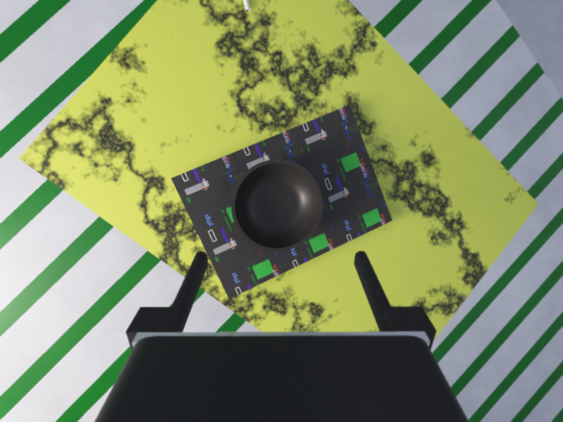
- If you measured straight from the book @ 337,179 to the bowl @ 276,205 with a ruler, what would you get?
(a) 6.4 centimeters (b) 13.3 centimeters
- (a) 6.4 centimeters
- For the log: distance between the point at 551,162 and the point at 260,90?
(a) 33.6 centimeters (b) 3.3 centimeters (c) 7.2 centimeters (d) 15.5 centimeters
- (a) 33.6 centimeters
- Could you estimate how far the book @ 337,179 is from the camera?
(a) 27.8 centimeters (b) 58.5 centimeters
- (a) 27.8 centimeters
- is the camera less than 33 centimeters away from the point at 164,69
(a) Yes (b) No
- (a) Yes
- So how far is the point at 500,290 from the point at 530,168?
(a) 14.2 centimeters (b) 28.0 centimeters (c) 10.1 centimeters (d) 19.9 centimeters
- (a) 14.2 centimeters
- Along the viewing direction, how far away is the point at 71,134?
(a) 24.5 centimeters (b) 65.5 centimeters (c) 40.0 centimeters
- (a) 24.5 centimeters
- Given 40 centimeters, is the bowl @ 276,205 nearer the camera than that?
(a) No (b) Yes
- (b) Yes
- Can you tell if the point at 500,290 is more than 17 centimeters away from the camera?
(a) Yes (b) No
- (a) Yes
